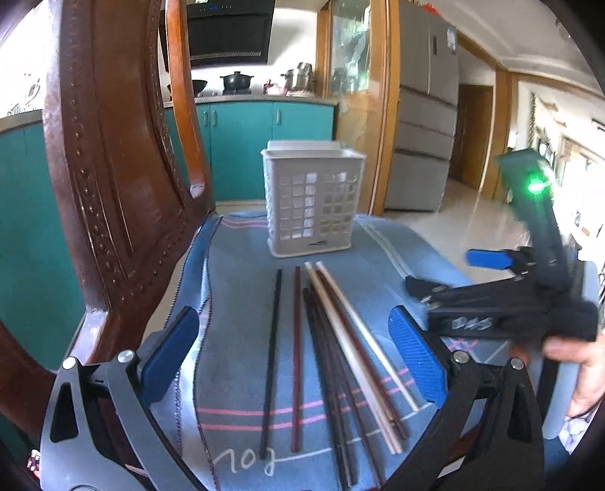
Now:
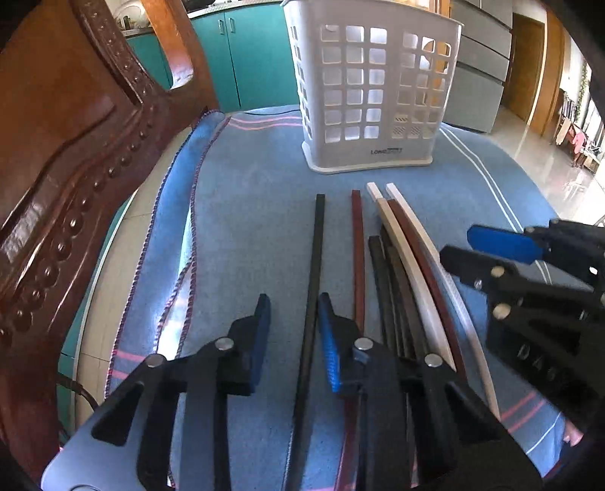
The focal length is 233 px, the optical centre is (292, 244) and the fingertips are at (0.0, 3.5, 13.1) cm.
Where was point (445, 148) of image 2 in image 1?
[362, 236]
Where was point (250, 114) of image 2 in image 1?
[234, 216]
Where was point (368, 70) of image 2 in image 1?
[305, 198]
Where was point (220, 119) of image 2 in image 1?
[216, 219]
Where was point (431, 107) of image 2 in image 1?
[344, 214]
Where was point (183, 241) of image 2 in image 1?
[201, 288]
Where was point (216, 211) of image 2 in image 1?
[218, 276]
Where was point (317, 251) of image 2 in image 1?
[276, 302]
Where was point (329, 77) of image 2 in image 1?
[283, 204]
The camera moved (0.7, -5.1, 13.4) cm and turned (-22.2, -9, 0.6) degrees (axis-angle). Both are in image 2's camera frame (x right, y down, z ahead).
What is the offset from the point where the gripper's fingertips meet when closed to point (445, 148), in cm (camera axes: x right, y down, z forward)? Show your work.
In image 1: (362, 236)
Lens distortion: too large to triangulate
Estimated depth ≈ 21.0 cm
Right of the camera ≈ 17.8 cm
Down from the camera ≈ -11.2 cm
From the fingertips = (right, down, depth) − fingertips = (17.8, -11.2, 21.0) − (0.0, 3.5, 13.1) = (17.8, -14.7, 7.9) cm
Would the fingertips close on that exact spot? no
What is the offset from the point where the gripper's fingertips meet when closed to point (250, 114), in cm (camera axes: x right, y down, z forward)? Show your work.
In image 1: (234, 216)
Lens distortion: too large to triangulate
Estimated depth ≈ 26.0 cm
Right of the camera ≈ -5.3 cm
Down from the camera ≈ -16.6 cm
From the fingertips = (right, down, depth) − fingertips = (-5.3, -16.6, 26.0) − (0.0, 3.5, 13.1) = (-5.3, -20.1, 12.9) cm
Would the fingertips close on that exact spot? no
